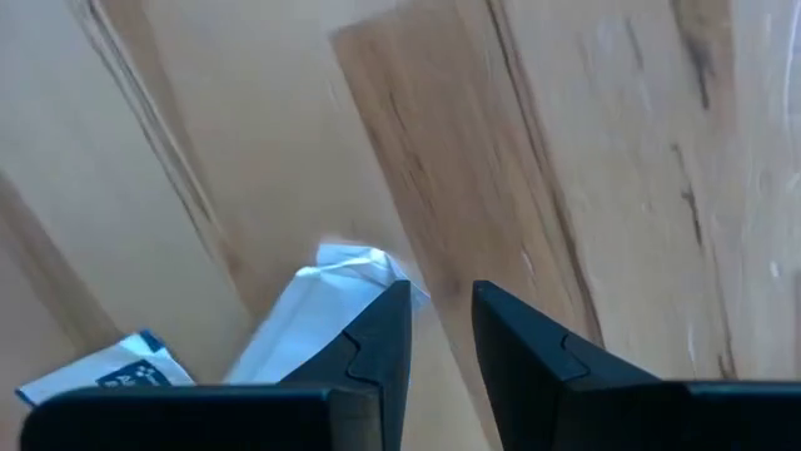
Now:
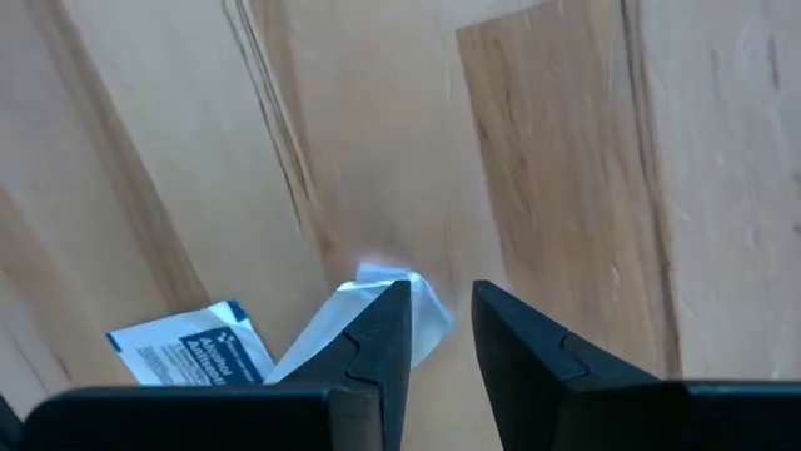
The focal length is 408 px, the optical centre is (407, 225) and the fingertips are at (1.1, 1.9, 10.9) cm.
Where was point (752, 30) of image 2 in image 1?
[610, 13]
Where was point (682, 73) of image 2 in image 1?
[555, 59]
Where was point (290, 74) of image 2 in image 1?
[169, 94]
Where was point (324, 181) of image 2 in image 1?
[222, 200]
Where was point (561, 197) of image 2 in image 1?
[460, 188]
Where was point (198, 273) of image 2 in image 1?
[105, 309]
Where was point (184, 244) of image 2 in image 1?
[84, 282]
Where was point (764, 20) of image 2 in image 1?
[617, 7]
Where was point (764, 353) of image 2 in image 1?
[674, 329]
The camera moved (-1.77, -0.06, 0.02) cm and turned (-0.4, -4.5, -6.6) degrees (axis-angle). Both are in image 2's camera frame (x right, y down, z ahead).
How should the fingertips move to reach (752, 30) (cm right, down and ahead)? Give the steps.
In image 1: (610, 13)
Lens distortion: small
Without the rotation = (610, 13) rotated by (0.4, 4.5, 6.6) degrees = (677, 27)
Disparity in x = 677 - 752 = -75 px
Pixels from centre = 677 - 407 = 270 px
Depth = (focal length * move right - pixels from centre * move ahead) / disparity = (408 * (-1.77) - 270 * 0.02) / (-75) = (-722.16 - 5.4) / (-75) = -727.56 / (-75) = 9.7 cm
Right of the camera = (x - centre x) * depth / focal length = (752 - 407) * 9.7 / 408 = 8.2 cm
Down from the camera = (y - centre y) * depth / focal length = (30 - 225) * 9.7 / 408 = -4.6 cm
Offset = (right, down, depth) - fingertips = (8.2, -4.6, 9.7) - (1.1, 1.9, 10.9) = (7.1, -6.5, -1.2) cm
Would closing now pinch that exact spot? no
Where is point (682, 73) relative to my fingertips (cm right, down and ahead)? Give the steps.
In image 1: (555, 59)
Lens distortion: small
Without the rotation = (555, 59) rotated by (0.4, 4.5, 6.6) degrees = (612, 71)
Disparity in x = 612 - 682 = -70 px
Pixels from centre = 612 - 407 = 205 px
Depth = (focal length * move right - pixels from centre * move ahead) / disparity = (408 * (-1.77) - 205 * 0.02) / (-70) = (-722.16 - 4.1) / (-70) = -726.26 / (-70) = 10.4 cm
Right of the camera = (x - centre x) * depth / focal length = (682 - 407) * 10.4 / 408 = 7.0 cm
Down from the camera = (y - centre y) * depth / focal length = (73 - 225) * 10.4 / 408 = -3.9 cm
Offset = (right, down, depth) - fingertips = (7.0, -3.9, 10.4) - (1.1, 1.9, 10.9) = (5.9, -5.8, -0.5) cm
Would closing now pinch that exact spot? no
